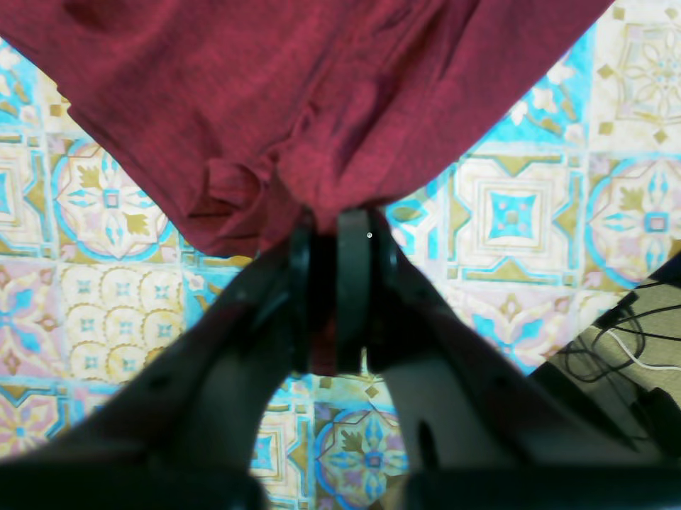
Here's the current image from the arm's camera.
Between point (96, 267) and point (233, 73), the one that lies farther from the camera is point (96, 267).
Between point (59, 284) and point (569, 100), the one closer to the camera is point (569, 100).
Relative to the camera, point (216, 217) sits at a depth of 241 mm.
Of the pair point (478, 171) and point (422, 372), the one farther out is point (478, 171).
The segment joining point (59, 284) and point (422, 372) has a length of 291 mm.
